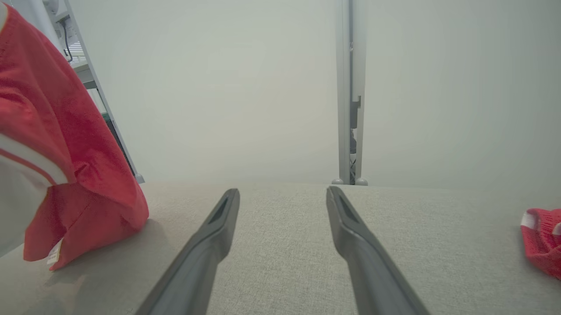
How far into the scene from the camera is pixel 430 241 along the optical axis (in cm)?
25.6

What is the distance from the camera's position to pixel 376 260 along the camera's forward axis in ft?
0.216

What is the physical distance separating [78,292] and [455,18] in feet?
2.732

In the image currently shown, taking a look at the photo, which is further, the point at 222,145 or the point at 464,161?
the point at 222,145

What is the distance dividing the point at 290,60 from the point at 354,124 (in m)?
0.259

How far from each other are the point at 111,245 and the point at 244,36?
60.5cm

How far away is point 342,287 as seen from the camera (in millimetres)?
215

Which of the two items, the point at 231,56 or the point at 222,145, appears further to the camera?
the point at 222,145

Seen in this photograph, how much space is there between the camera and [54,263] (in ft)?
0.976

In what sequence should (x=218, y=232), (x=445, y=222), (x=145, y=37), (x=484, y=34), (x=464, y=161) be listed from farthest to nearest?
(x=145, y=37), (x=464, y=161), (x=484, y=34), (x=445, y=222), (x=218, y=232)

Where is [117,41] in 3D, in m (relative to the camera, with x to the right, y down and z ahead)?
(-0.585, -0.478, 0.748)

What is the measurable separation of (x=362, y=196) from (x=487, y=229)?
0.555 feet

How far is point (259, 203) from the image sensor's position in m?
0.388

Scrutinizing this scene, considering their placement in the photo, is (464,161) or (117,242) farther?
(464,161)

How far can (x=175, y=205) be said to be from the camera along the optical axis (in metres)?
0.427

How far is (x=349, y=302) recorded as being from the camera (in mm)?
200

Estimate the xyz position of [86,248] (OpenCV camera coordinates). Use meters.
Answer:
(-0.285, 0.108, 0.309)

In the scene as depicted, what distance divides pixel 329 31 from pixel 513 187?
64.4cm

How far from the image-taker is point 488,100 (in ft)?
1.643

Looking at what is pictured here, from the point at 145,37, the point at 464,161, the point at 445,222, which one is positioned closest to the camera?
the point at 445,222

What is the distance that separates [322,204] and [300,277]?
15.2 centimetres

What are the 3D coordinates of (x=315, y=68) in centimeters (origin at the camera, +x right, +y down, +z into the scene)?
(9.6, -29.6, 59.9)

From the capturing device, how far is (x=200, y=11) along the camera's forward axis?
0.620m
